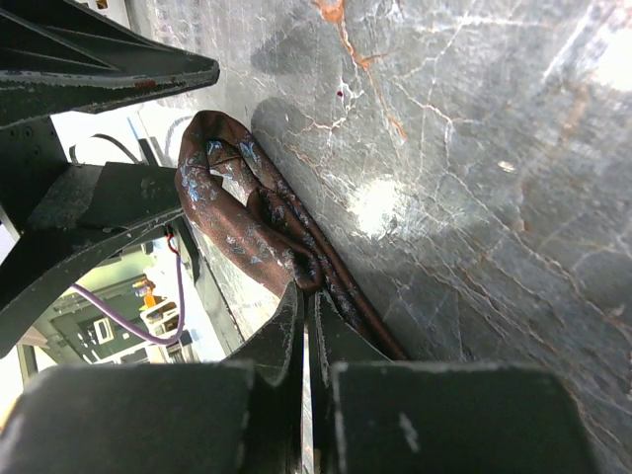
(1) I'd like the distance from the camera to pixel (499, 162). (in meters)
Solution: 0.071
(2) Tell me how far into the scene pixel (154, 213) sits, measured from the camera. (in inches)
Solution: 7.2
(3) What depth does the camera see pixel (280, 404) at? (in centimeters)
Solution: 4.7
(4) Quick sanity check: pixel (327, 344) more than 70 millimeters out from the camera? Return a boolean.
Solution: True
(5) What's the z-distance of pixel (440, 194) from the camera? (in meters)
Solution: 0.086
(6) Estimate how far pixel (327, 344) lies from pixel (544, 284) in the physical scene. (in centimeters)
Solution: 4.6
